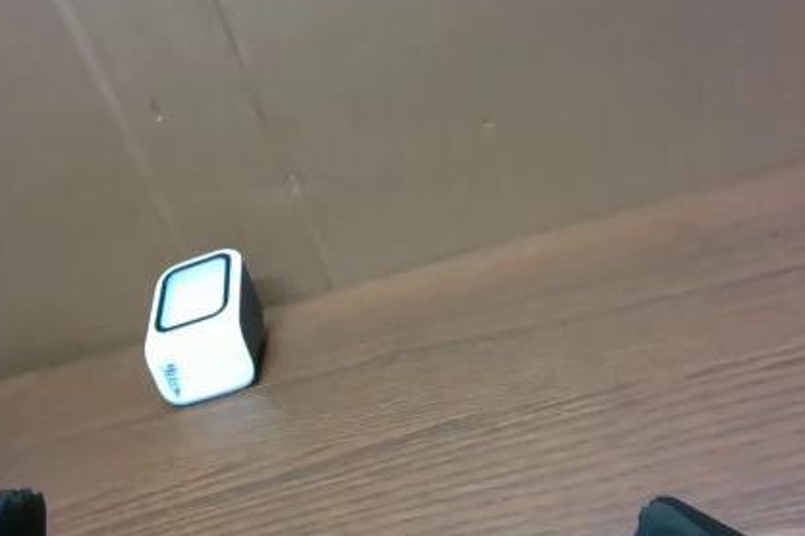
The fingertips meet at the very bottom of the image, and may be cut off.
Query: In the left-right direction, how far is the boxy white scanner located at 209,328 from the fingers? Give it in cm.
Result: 11.0 to the left
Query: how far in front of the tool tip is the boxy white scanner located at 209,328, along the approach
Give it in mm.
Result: 392
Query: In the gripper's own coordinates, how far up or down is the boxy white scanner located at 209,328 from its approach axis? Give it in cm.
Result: 17.1 down
